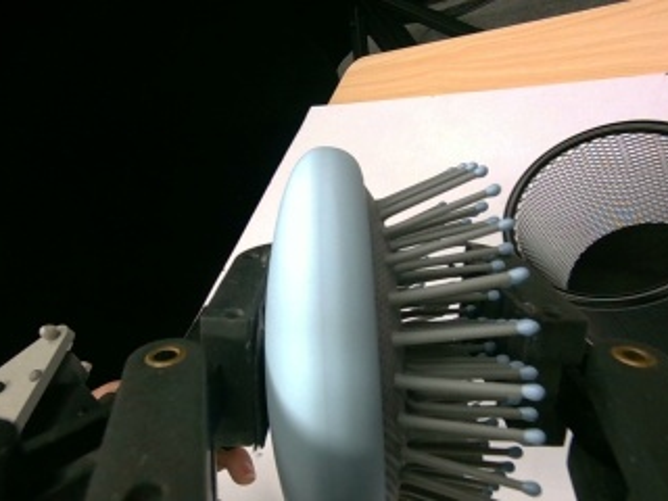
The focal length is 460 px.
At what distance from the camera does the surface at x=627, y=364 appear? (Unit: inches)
2.7 in
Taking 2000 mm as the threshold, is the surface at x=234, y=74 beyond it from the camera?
No
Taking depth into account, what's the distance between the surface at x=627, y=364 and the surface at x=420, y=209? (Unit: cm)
33.3 cm
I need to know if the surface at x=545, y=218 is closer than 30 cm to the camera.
Yes
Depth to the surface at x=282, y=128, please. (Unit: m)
1.482 m
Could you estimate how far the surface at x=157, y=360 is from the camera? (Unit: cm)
7.0 cm
